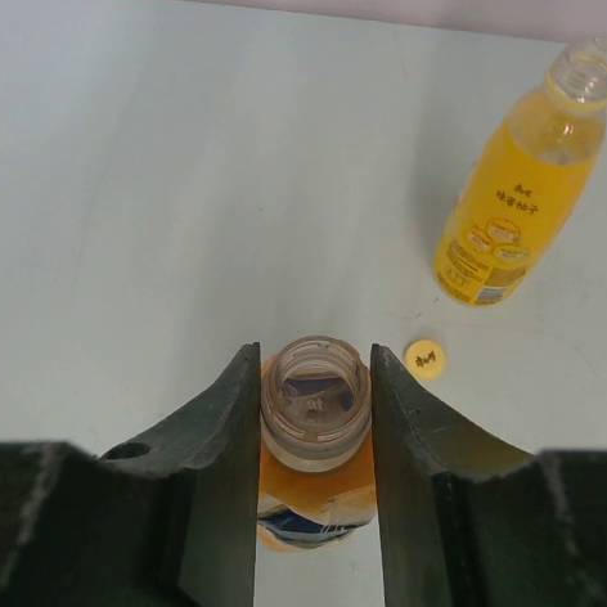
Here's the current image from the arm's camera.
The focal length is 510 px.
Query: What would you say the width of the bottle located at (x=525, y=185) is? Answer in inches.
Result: 2.2
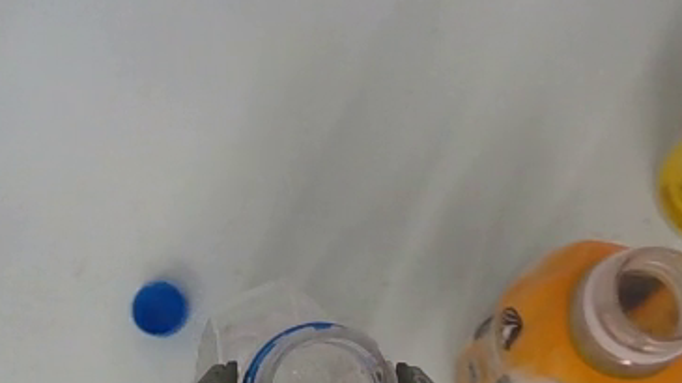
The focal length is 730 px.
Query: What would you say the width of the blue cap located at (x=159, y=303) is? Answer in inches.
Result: 1.2
